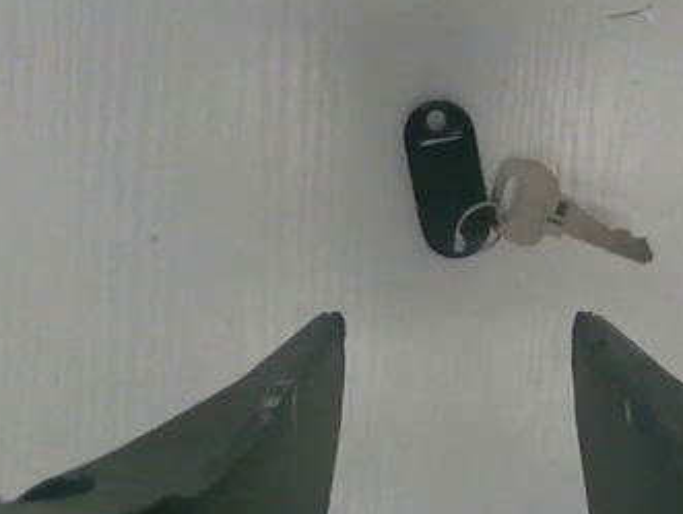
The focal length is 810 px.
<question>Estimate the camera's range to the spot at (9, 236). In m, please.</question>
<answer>Approximately 0.269 m.</answer>
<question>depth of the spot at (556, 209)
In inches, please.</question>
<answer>Approximately 9.8 in.</answer>
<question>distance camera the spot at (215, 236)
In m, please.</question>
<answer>Approximately 0.263 m.</answer>
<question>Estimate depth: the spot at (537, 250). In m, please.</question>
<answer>Approximately 0.254 m.</answer>
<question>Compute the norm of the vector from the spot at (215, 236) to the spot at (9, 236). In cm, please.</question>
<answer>Approximately 6.4 cm.</answer>
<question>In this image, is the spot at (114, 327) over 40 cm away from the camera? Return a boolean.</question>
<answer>False</answer>
